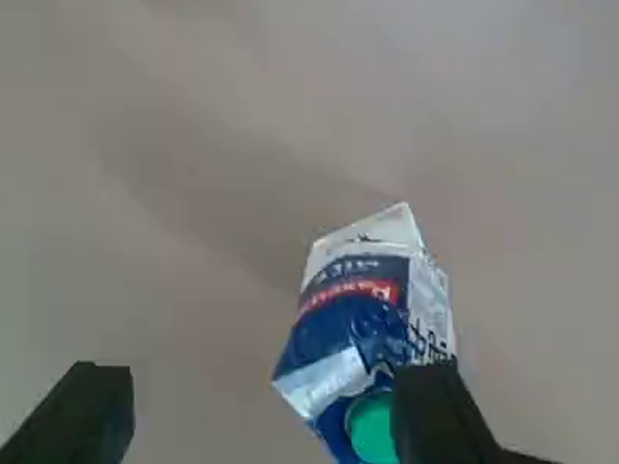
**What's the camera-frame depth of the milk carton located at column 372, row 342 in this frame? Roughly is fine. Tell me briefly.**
Around 26 centimetres.

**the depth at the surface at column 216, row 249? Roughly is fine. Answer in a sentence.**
It's roughly 46 centimetres from the lens.

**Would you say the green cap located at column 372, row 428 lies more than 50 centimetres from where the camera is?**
Nope

